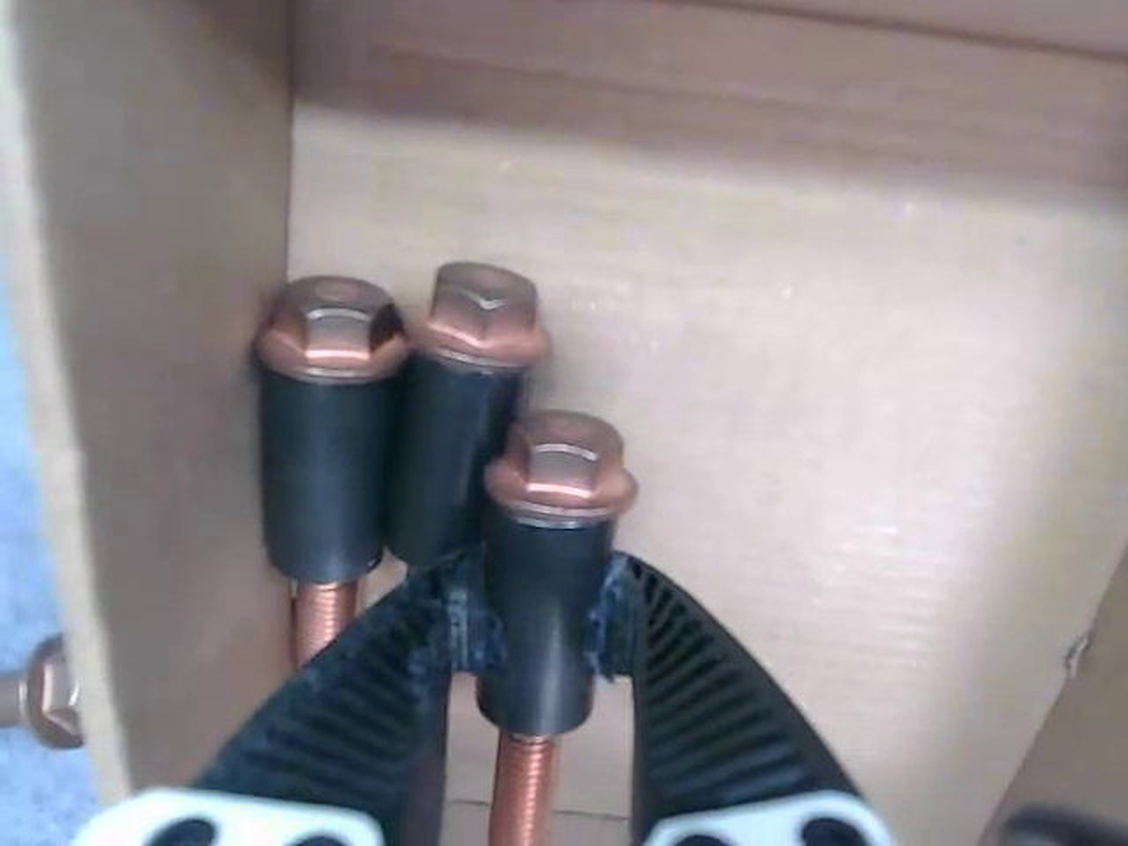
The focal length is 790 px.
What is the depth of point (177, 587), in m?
0.094
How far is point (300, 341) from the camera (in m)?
0.100
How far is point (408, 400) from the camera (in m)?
0.107
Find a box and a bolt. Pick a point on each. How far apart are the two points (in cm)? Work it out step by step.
Box: pixel (816, 230), depth ~ 11.7 cm
Bolt: pixel (37, 695), depth ~ 14.2 cm
Difference across the image ~ 15.2 cm
Depth difference = 14.2 - 11.7 = 2.5 cm
Straight-line distance = sqrt(difference across the image**2 + depth difference**2) = sqrt(15.2**2 + 2.5**2) = 15.4 cm
